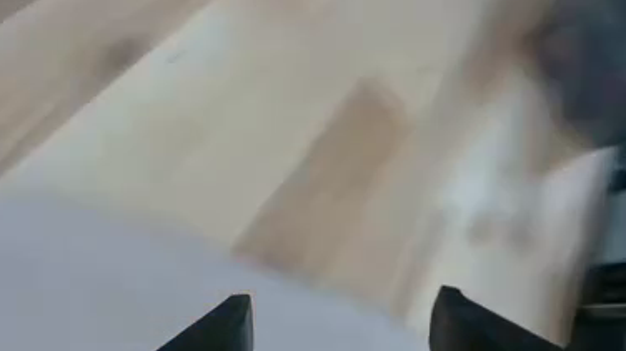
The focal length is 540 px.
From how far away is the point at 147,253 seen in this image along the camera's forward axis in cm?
21.8

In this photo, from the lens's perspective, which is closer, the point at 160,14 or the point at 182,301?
the point at 182,301

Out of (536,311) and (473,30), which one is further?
(473,30)

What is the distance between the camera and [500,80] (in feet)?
1.460

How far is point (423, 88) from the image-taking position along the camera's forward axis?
0.377 meters

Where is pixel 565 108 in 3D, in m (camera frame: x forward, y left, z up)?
(0.480, -0.217, 0.056)

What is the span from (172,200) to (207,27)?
3.73 inches

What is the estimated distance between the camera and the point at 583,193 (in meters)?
0.483

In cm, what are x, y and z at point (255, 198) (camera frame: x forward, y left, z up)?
(26.2, 2.8, -1.2)

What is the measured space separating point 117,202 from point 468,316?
0.545 ft

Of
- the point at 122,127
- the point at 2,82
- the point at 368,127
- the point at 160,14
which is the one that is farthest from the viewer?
the point at 368,127

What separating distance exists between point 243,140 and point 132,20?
0.075 meters

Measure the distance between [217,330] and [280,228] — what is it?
181 millimetres

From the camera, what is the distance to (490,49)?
1.471 feet

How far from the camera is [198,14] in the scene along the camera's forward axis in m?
0.274

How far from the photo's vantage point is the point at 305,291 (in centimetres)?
25.1

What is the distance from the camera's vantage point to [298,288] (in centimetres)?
25.0

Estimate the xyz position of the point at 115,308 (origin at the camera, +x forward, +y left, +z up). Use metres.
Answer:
(0.195, 0.074, -0.050)

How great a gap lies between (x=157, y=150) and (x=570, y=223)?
0.361 meters

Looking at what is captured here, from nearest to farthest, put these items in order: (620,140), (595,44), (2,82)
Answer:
(2,82) < (595,44) < (620,140)

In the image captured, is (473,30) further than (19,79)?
Yes

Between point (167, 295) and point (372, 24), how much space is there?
230 mm

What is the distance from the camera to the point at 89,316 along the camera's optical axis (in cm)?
18.7
